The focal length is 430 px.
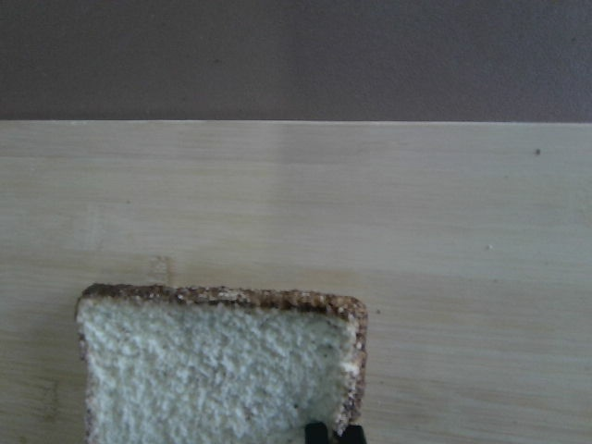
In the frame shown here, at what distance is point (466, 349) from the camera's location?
0.156 m

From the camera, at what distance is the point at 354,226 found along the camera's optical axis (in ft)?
0.531

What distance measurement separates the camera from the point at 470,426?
0.156 metres

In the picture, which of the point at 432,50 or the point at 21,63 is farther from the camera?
the point at 21,63

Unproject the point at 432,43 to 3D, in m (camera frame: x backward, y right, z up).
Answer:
(-0.167, 0.053, 0.069)

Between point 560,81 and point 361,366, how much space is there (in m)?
0.129

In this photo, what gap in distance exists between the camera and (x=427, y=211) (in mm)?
158

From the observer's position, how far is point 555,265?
0.494 feet

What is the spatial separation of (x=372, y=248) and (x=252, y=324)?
0.052 meters

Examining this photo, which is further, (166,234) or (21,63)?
(21,63)

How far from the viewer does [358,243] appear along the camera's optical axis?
16.2 centimetres

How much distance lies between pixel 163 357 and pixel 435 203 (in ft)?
0.382

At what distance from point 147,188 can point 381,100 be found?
10.1 centimetres

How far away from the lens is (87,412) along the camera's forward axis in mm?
166

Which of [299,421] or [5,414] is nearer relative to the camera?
[299,421]

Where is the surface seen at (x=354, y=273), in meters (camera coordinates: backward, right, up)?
(-0.162, 0.022, -0.020)

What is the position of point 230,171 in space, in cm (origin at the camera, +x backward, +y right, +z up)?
(-16.9, -2.6, 1.9)

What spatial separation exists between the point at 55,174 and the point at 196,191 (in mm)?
63

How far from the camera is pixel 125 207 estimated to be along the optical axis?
175 mm

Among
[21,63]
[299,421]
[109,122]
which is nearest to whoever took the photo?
[299,421]

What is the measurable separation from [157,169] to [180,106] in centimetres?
3.1

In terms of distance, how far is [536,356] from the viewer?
0.152 m

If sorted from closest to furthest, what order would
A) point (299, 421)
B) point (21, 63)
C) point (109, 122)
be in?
point (299, 421), point (109, 122), point (21, 63)
